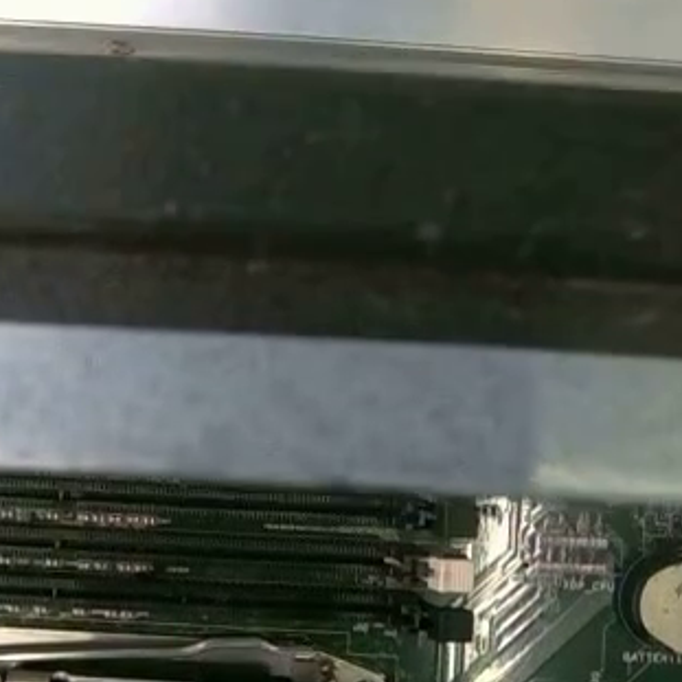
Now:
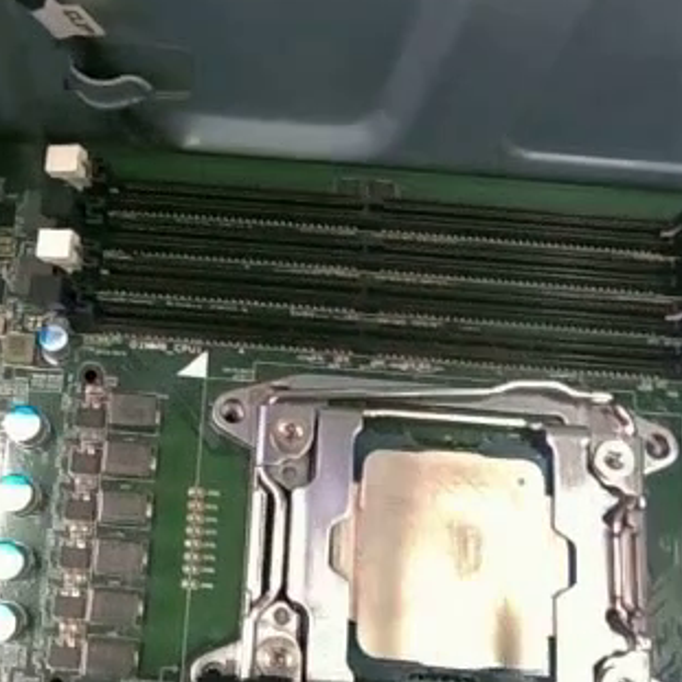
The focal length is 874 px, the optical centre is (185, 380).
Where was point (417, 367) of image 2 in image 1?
[119, 614]
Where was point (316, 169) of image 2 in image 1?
hidden
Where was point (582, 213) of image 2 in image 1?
hidden
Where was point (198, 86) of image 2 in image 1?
out of view
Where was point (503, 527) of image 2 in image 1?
out of view
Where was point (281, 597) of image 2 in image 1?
out of view
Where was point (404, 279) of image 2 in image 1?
[107, 520]
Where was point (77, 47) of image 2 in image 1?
out of view
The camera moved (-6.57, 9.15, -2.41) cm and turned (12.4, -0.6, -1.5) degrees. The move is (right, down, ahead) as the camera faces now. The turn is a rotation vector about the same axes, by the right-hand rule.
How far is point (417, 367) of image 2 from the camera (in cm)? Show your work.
Same point in image 1: (119, 614)
Lens distortion: small
With the camera's turn undone = (119, 614) rotated by (-12.4, 0.6, 1.5) degrees = (114, 831)
Shift in y = 831 − 367 = 464 px
Pixels from centre = 831 − 380 = 451 px
Depth = (focal length × move down − pixels from centre × move ahead) ÷ shift = (874 × 9.15 − 451 × (-2.41)) ÷ 464 = (7997.1 − (-1086.91)) ÷ 464 = 9084.01 ÷ 464 = 19.6 cm
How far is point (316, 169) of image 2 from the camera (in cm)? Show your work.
Same point in image 1: hidden, so can't triangulate
Depth by eye ≈ 20.6 cm
